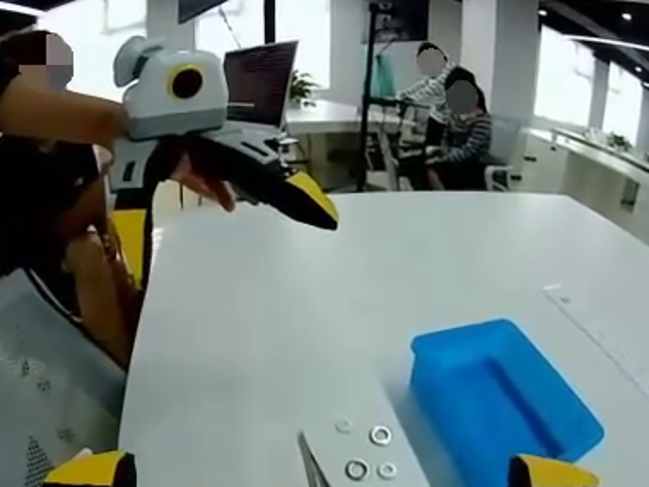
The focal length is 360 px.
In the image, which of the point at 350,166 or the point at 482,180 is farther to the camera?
the point at 350,166

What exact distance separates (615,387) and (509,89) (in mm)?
4259

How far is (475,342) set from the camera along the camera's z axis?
33.1cm

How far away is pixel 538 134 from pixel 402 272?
3.37 metres

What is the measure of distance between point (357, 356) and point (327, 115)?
2.34 m

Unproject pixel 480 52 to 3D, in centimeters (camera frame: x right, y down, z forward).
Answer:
(180.2, -232.8, 355.5)

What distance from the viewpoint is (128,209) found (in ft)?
0.69

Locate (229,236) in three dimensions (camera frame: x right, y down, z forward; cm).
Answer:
(-16.4, -1.4, 61.4)

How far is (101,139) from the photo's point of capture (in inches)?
10.29

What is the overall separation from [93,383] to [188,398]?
0.10 m

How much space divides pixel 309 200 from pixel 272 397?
7.16 inches

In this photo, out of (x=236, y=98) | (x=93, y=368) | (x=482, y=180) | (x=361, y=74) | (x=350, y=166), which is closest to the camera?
(x=93, y=368)

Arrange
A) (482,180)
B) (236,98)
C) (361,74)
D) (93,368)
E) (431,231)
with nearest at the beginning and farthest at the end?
(93,368) < (431,231) < (236,98) < (482,180) < (361,74)

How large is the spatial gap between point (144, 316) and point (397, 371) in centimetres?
31.0

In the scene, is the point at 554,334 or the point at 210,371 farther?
the point at 554,334

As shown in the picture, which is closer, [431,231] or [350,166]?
[431,231]

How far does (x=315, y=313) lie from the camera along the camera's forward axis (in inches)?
16.62

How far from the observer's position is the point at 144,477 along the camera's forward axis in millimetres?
216

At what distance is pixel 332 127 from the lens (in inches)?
84.14

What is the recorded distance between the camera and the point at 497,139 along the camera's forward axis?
214.5 cm

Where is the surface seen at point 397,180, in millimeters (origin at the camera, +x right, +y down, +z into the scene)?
(477, -427, 2344)

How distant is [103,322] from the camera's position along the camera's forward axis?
75.8cm

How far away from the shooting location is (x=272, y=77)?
0.83 metres
